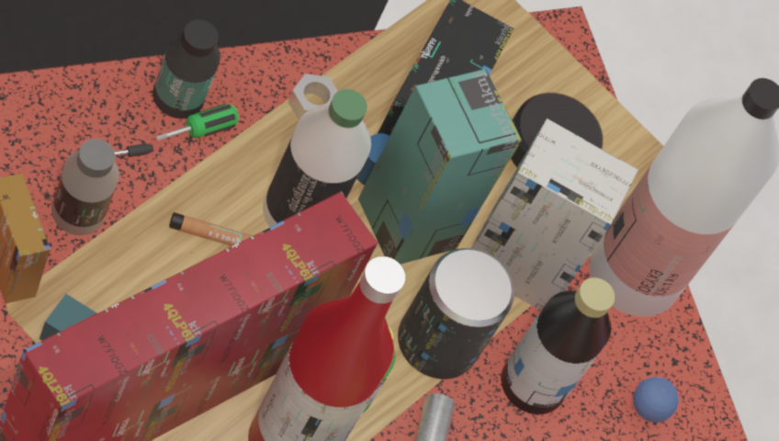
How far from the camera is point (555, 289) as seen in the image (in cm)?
226.1

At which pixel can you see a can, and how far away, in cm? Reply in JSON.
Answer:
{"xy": [455, 313], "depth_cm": 214.2}

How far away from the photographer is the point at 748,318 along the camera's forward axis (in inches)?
123.25

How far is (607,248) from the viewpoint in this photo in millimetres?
2288

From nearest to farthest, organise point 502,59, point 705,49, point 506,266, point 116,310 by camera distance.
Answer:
point 116,310 → point 506,266 → point 502,59 → point 705,49

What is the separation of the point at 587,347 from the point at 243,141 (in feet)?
1.24

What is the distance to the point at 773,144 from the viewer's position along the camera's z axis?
6.960 feet

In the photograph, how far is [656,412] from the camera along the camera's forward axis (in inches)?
88.26

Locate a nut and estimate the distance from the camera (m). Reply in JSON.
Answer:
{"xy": [313, 87], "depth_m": 2.335}

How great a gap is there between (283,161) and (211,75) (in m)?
0.11

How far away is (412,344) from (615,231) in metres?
0.21

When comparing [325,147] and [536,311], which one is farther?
[536,311]

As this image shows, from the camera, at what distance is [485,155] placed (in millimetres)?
2141

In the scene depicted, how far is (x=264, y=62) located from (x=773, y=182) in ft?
3.53

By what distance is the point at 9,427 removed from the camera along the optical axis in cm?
202.0

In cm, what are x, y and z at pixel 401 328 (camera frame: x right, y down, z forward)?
(1.1, 9.3, 222.7)

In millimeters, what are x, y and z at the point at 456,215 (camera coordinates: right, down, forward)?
(57, -4, 2231)

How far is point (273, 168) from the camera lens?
90.33 inches
